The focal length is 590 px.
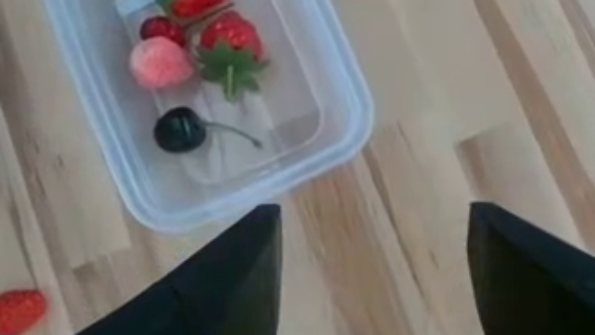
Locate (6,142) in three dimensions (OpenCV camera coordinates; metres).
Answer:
(-0.161, -0.014, 0.332)

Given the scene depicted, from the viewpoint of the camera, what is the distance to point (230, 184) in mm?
322

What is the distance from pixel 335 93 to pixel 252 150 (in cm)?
5.6

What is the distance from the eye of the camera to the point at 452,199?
316 mm

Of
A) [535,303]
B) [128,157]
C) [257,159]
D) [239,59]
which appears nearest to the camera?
[535,303]

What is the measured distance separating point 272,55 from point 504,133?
136mm

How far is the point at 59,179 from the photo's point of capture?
32.9cm

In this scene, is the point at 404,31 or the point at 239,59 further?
the point at 404,31

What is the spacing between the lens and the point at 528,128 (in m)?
0.317

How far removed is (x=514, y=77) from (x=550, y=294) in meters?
0.270

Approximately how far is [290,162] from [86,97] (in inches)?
4.27

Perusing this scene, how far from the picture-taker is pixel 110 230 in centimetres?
32.5

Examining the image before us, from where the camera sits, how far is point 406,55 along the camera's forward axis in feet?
1.063

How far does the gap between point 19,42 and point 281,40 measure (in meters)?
0.149

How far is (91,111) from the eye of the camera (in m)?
0.277

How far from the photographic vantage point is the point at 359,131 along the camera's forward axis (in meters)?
0.269

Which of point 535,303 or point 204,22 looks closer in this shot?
point 535,303

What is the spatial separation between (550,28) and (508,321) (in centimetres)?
27.9

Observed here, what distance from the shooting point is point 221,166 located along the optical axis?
0.323 meters

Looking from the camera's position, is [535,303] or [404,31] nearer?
[535,303]

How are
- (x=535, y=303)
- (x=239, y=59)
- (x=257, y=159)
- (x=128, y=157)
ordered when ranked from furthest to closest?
1. (x=257, y=159)
2. (x=239, y=59)
3. (x=128, y=157)
4. (x=535, y=303)

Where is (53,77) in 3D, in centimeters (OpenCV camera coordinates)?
(-13.7, -5.1, 33.4)

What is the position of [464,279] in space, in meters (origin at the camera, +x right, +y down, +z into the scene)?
(0.089, 0.059, 0.312)
